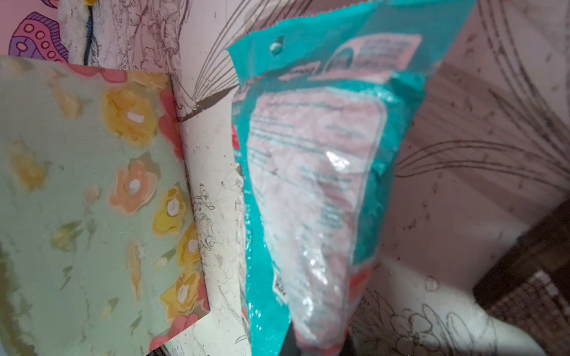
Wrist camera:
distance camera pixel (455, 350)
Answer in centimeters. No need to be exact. I'd estimate 10 cm.
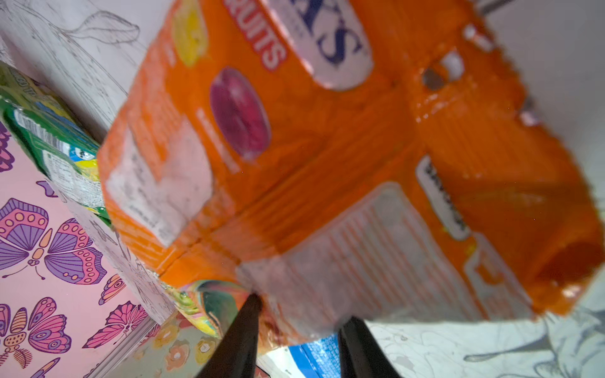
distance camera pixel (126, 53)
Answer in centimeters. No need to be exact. I'd estimate 11 cm.
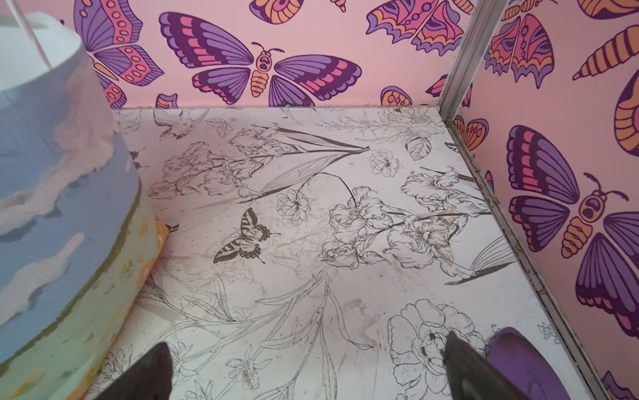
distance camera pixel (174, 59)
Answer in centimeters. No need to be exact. I'd estimate 52 cm.
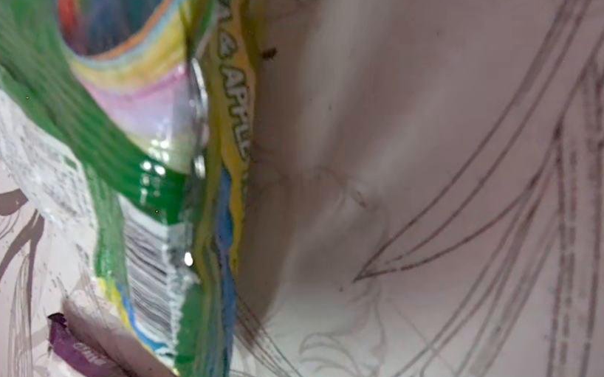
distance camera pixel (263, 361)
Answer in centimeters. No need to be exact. I'd estimate 13 cm.
